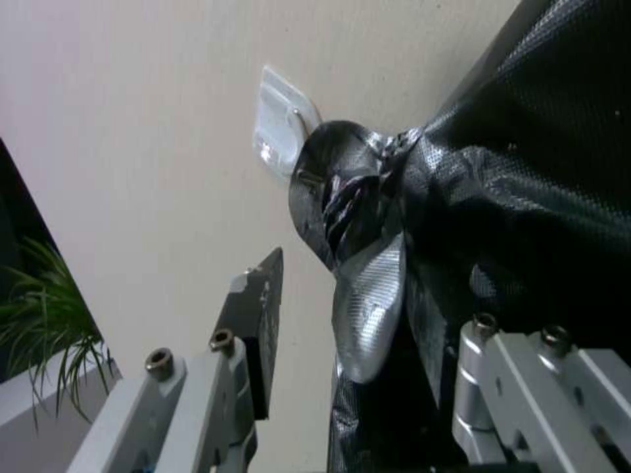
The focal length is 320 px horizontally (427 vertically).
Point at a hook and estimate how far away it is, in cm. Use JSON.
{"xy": [279, 125], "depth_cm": 19.8}
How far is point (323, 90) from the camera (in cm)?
17.7
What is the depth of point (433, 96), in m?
0.143
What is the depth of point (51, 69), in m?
0.445
